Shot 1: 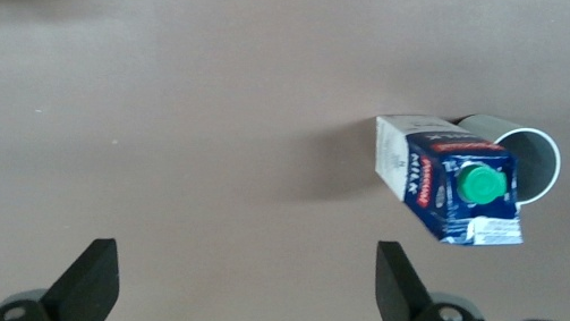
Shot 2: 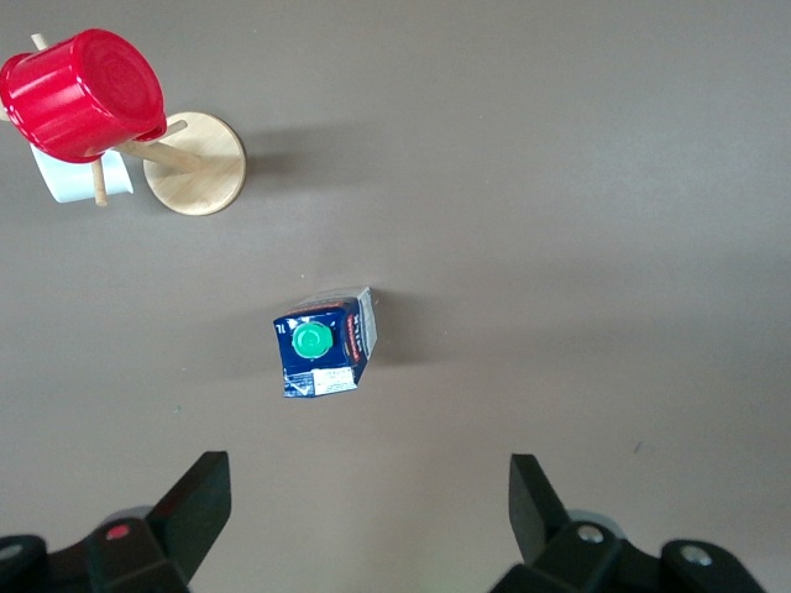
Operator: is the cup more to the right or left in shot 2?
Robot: Left.
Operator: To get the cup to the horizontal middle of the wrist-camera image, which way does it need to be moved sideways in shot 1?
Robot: Left.
